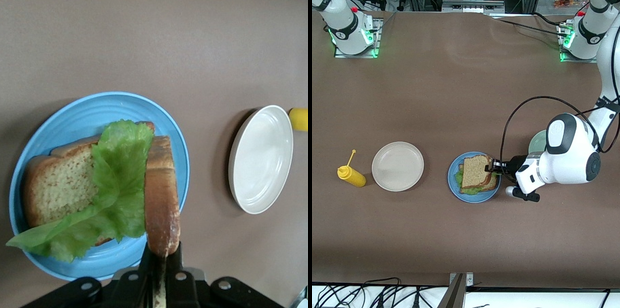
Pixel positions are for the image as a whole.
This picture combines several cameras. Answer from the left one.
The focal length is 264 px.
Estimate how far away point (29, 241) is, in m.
0.216
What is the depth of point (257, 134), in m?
0.488
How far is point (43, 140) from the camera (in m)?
0.230
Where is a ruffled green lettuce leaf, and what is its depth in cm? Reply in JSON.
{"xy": [119, 175], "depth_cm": 25.2}
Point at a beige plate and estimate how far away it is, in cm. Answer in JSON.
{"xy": [260, 160], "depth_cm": 51.3}
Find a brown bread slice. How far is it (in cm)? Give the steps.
Location: (56, 188)
Edge pixels: (52, 149), (74, 212)
Apparent size = sqrt((74 - 52)**2 + (212 - 149)**2) = 67 px
Real size ~ 6.3 cm
Distance from the camera = focal length * real size / apparent size = 264 * 6.3 / 67 = 24.8 cm
